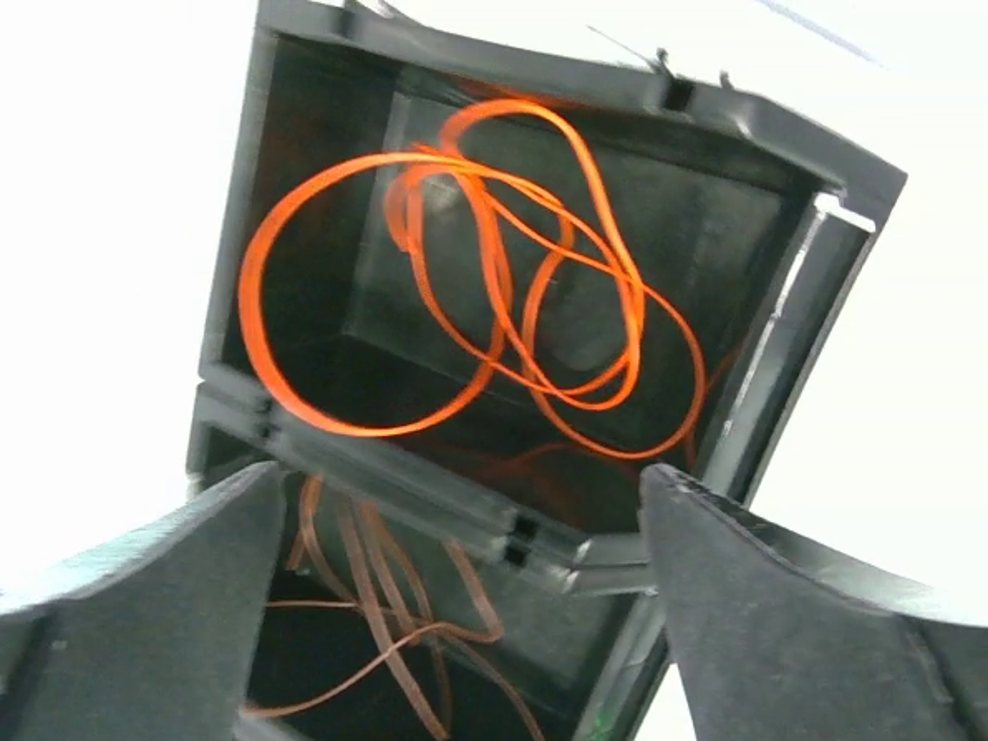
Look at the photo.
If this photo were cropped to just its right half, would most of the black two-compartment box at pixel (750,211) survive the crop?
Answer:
yes
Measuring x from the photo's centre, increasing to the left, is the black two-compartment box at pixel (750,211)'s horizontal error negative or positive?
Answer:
negative
